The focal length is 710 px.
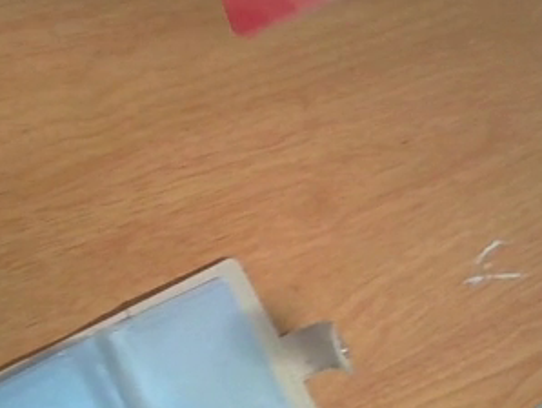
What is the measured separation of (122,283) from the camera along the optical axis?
0.924ft

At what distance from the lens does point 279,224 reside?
33.2 cm

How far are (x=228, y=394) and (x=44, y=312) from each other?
8.0 cm

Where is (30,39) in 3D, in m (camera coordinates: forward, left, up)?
(0.296, 0.102, 0.069)

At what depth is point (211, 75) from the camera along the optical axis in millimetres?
340

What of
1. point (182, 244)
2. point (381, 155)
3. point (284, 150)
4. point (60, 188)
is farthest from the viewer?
point (381, 155)

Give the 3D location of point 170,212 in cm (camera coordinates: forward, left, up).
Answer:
(30.4, 4.4, -0.4)

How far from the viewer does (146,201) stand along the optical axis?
0.299 meters

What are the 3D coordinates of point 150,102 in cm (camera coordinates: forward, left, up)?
(31.7, 5.4, 4.5)

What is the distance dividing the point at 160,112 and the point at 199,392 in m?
0.124

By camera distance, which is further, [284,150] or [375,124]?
[375,124]

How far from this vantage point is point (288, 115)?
0.357 metres

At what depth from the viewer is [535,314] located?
406mm

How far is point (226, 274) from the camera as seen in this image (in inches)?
11.99

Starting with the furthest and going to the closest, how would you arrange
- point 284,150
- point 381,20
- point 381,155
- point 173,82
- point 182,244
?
point 381,20 → point 381,155 → point 284,150 → point 173,82 → point 182,244

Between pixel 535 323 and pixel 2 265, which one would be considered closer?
pixel 2 265

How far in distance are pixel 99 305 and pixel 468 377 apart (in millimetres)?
195

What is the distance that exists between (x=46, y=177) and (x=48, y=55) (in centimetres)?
5.5

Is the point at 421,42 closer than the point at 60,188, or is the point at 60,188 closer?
the point at 60,188

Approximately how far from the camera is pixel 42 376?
24.3cm

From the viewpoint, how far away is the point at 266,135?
0.346 meters

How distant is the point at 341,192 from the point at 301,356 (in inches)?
3.53

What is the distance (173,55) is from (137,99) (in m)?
0.032
